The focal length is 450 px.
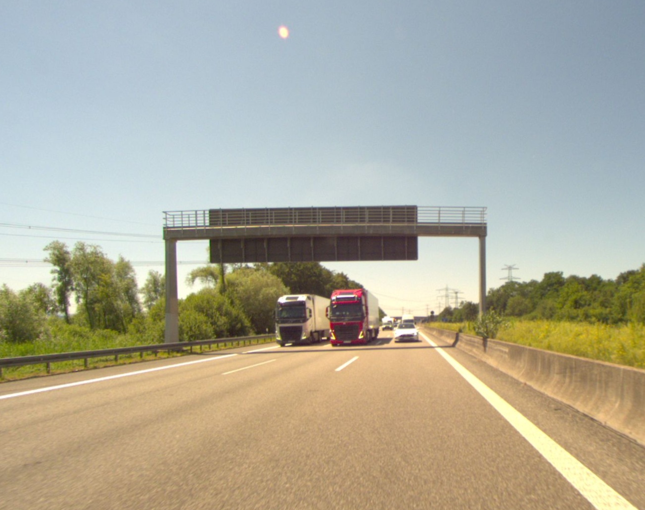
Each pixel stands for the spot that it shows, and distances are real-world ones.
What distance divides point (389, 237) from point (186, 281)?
44990 millimetres

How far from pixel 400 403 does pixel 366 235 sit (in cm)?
2055

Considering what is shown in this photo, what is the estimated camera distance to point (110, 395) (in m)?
12.5

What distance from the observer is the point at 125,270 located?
3072 inches

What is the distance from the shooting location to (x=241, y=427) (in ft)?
24.5

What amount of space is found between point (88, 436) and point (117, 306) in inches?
2197

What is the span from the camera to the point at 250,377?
1480cm

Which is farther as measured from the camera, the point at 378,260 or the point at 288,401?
the point at 378,260

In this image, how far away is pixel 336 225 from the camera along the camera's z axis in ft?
95.5

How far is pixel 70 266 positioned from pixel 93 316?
7497mm

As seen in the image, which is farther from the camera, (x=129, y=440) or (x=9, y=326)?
(x=9, y=326)

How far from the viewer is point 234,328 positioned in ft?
157

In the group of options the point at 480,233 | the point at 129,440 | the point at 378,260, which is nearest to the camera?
the point at 129,440

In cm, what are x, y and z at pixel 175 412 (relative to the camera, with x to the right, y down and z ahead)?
(-288, 318, 944)

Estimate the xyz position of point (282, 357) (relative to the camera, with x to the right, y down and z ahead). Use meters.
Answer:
(-1.96, 5.27, 23.72)

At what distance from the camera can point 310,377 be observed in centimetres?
1401

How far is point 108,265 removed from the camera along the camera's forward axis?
66985mm

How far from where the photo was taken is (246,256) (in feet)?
102

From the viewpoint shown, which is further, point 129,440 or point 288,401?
point 288,401

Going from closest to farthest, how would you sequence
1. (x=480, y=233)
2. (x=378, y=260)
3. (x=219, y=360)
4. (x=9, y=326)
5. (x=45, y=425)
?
(x=45, y=425), (x=219, y=360), (x=480, y=233), (x=378, y=260), (x=9, y=326)

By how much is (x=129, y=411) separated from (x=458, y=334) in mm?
19561

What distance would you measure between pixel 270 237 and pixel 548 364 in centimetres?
2393

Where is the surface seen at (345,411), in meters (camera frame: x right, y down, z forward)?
(0.45, 2.91, 8.25)
